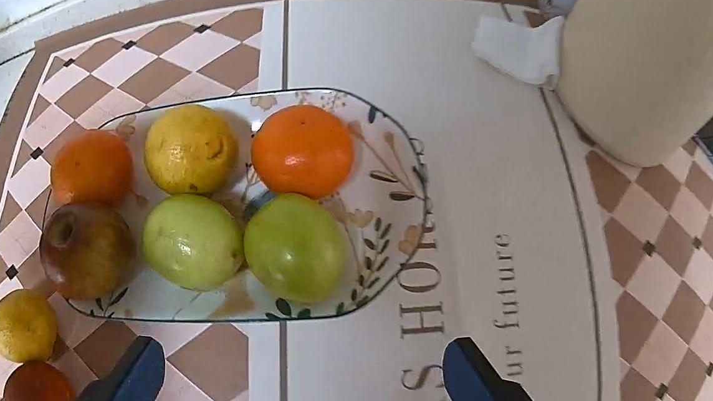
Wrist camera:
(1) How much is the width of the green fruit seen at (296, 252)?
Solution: 5.8 cm
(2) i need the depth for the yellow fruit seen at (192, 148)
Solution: 21.6 cm
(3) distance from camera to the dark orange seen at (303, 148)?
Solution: 21.7 cm
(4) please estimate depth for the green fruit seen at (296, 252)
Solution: 19.8 cm
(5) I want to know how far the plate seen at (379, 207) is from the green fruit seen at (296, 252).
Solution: 7.7 cm
